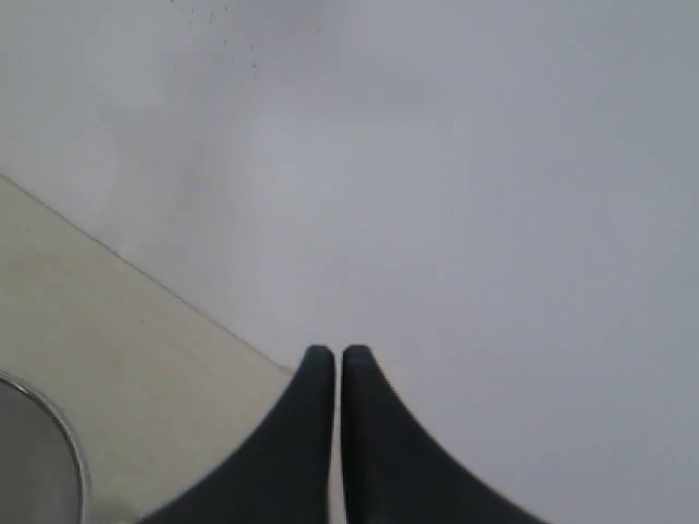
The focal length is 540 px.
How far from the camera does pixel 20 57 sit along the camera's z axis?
540 mm

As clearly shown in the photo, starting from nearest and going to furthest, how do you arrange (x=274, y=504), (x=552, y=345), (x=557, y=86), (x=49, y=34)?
1. (x=274, y=504)
2. (x=557, y=86)
3. (x=552, y=345)
4. (x=49, y=34)

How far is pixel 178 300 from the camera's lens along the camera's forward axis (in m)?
0.58

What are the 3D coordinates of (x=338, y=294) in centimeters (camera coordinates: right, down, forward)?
(-0.9, 5.2, 51.0)

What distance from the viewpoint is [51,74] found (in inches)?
20.96

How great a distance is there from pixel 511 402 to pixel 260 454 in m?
0.45

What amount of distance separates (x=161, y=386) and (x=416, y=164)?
301mm

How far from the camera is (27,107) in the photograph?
1.854 ft

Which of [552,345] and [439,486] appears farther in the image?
[552,345]

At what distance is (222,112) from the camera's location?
466 mm

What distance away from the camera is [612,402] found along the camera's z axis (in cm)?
42.8

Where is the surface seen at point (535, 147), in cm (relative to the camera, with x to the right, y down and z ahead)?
(12.7, -6.2, 36.5)

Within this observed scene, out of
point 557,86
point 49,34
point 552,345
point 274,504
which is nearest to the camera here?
point 274,504

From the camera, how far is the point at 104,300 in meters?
0.54

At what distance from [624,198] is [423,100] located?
149mm

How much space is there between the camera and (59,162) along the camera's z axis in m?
0.58

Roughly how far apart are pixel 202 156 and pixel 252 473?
45.9 cm

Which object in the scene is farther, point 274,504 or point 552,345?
point 552,345

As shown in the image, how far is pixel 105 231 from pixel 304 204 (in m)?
0.27

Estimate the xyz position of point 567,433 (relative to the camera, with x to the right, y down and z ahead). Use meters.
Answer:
(0.188, 0.166, 0.465)

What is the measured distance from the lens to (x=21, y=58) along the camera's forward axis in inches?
21.24

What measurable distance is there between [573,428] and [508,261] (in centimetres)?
16.5
